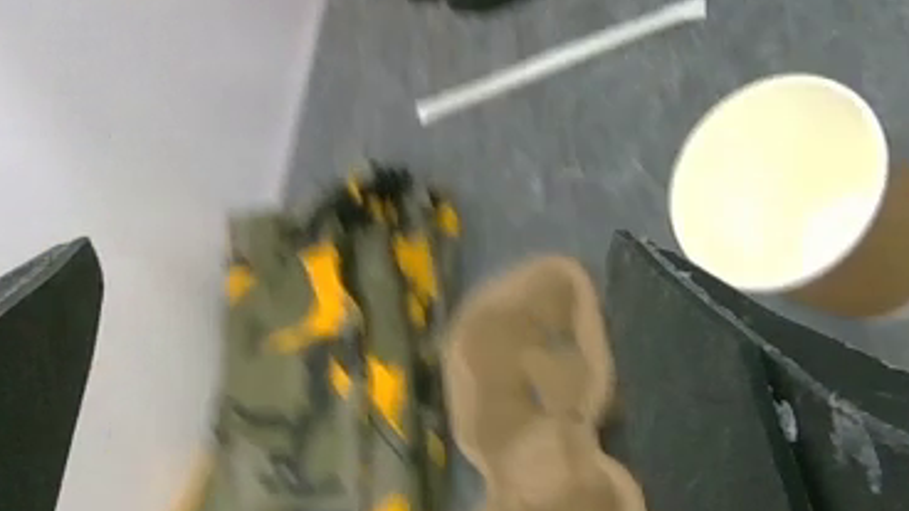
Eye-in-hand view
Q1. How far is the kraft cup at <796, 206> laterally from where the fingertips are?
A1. It's 16.5 centimeters to the right.

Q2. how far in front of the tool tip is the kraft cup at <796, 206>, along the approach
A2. Still 13.2 centimeters.

